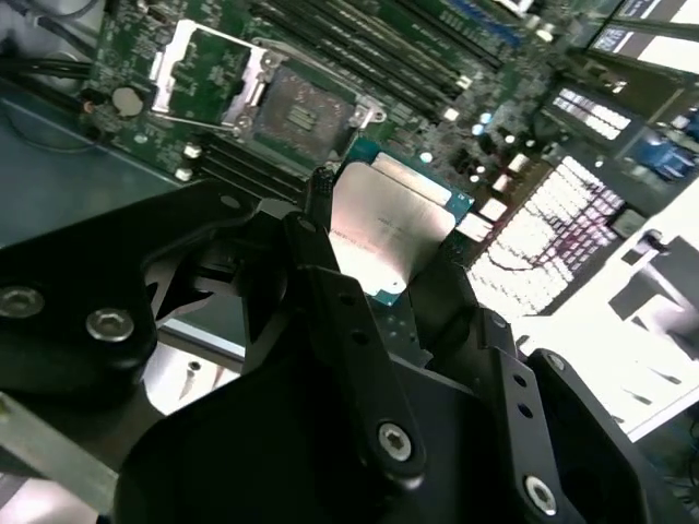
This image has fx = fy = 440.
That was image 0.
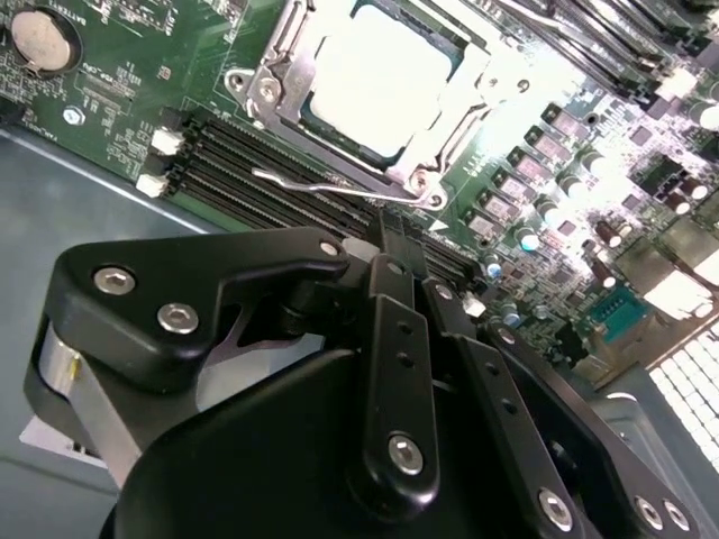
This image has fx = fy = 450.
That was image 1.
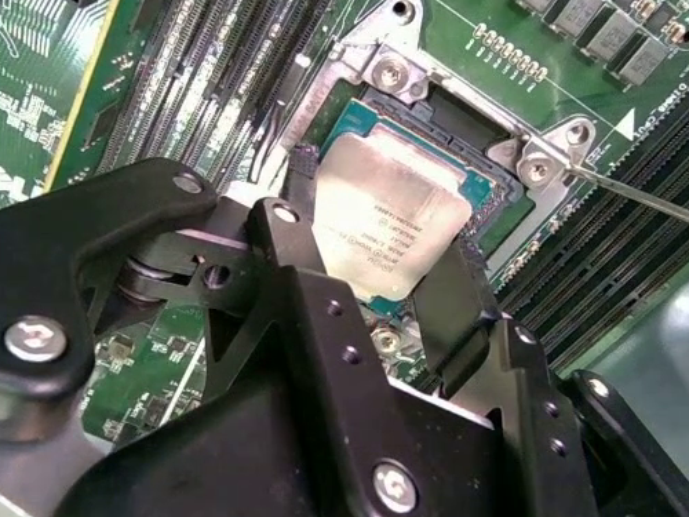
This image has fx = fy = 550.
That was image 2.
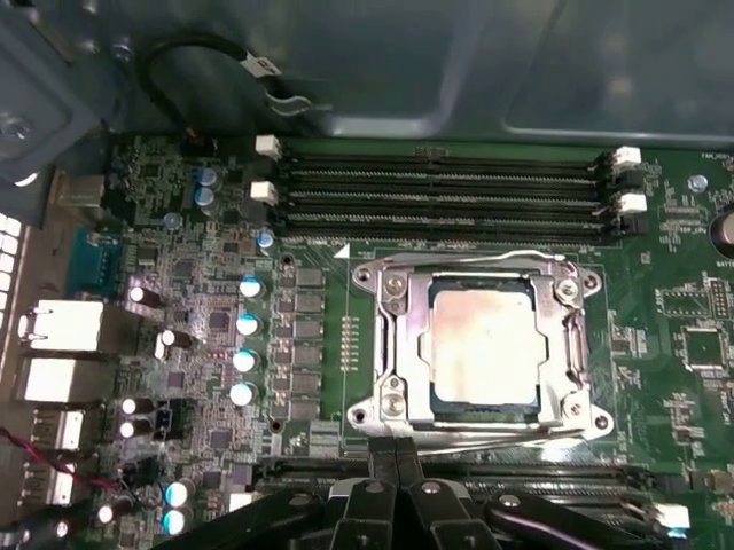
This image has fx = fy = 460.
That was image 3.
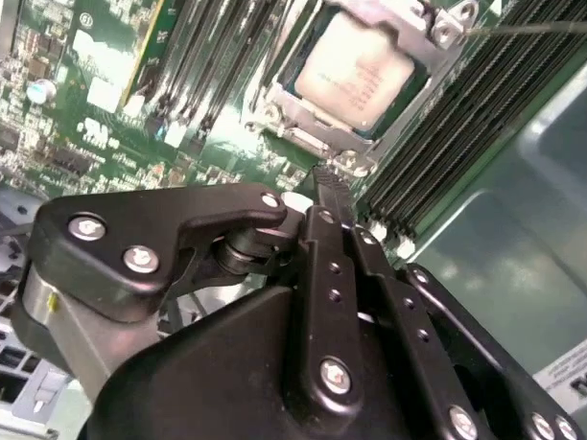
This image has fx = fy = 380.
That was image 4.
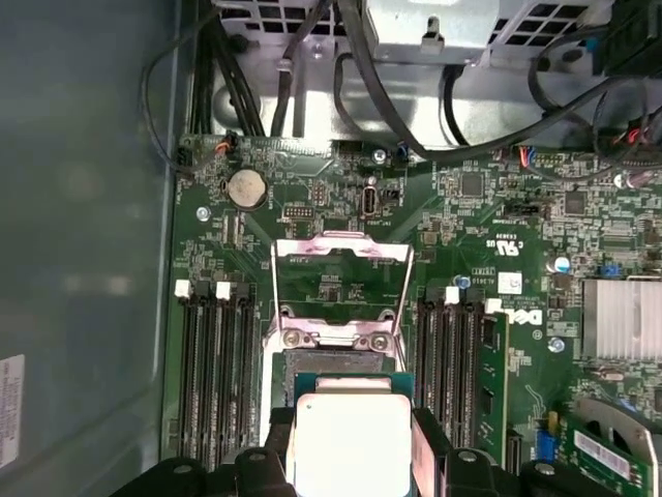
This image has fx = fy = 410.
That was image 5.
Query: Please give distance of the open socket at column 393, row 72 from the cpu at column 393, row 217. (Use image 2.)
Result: The distance from the open socket at column 393, row 72 to the cpu at column 393, row 217 is 3.7 cm.
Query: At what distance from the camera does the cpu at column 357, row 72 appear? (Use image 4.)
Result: The camera depth at the cpu at column 357, row 72 is 16.7 cm.
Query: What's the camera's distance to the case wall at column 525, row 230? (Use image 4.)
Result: The case wall at column 525, row 230 lies at roughly 16.8 cm from the camera.
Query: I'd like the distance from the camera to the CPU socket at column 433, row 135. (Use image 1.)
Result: As far as I can tell, the CPU socket at column 433, row 135 is 17.3 cm from the camera.
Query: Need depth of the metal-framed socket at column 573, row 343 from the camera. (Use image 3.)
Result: From the lens, the metal-framed socket at column 573, row 343 is about 17.7 cm away.
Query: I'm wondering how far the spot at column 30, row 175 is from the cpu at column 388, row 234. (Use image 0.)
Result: Straight-line distance, the cpu at column 388, row 234 to the spot at column 30, row 175: 24.1 cm.
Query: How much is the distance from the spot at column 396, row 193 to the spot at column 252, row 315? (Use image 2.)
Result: The distance of the spot at column 396, row 193 from the spot at column 252, row 315 is about 6.1 cm.
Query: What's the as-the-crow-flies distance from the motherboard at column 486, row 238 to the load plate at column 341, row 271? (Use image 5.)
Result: The distance separating the motherboard at column 486, row 238 and the load plate at column 341, row 271 is roughly 8.1 cm.
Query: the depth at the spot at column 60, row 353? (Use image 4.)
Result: The depth of the spot at column 60, row 353 is 7.6 cm.
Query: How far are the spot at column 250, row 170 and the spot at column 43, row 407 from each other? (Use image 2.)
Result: The Euclidean distance from the spot at column 250, row 170 to the spot at column 43, row 407 measures 10.0 cm.
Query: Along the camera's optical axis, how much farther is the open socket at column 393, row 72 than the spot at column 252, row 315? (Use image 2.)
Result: The range offset of the open socket at column 393, row 72 beyond the spot at column 252, row 315 is 3.5 cm.
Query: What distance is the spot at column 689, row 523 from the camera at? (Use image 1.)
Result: The spot at column 689, row 523 appears at a camera distance of 7.9 cm.
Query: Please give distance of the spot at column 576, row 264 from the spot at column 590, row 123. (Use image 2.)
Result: The distance of the spot at column 576, row 264 from the spot at column 590, row 123 is about 4.3 cm.
